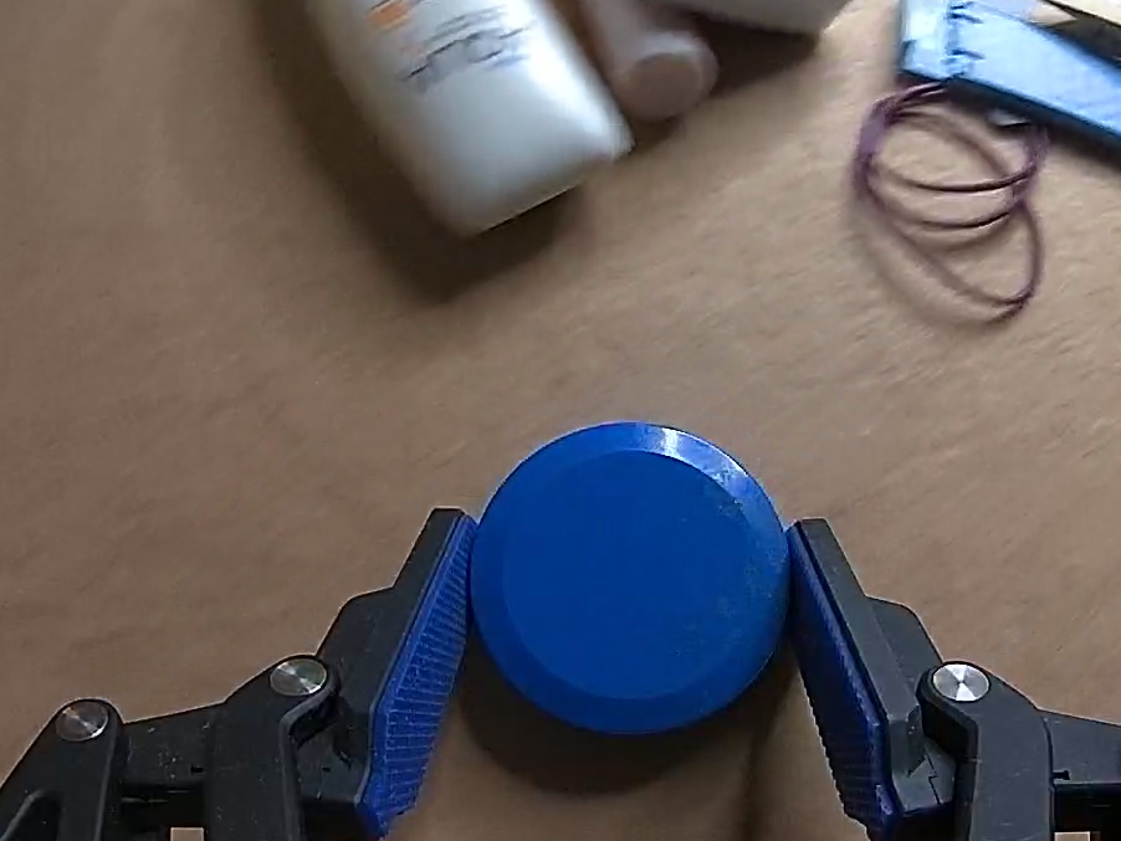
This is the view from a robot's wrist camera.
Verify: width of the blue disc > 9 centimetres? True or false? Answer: False
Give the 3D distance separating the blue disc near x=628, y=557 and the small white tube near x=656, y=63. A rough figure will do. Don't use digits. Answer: Ten centimetres
